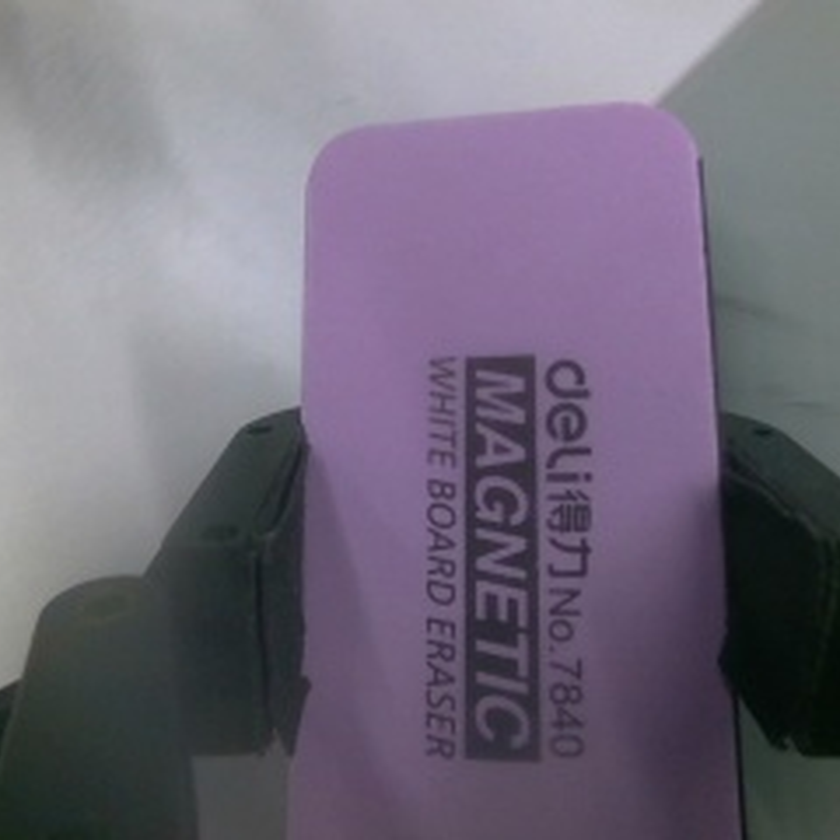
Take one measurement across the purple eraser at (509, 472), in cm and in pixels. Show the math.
Physical size ≈ 4.2 cm
Edge pixels: (309, 472), (715, 472)
Apparent size = 715 − 309 = 406 px
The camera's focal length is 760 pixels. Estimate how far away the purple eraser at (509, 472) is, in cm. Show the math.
Distance from the camera = focal length × physical size ÷ apparent size = 760 × 4.2 ÷ 406 = 7.9 cm
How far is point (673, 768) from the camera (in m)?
0.072
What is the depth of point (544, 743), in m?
0.074
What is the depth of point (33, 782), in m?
0.049
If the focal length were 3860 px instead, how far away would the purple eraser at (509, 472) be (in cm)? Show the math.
Distance from the camera = focal length × physical size ÷ apparent size = 3860 × 4.2 ÷ 406 = 39.9 cm
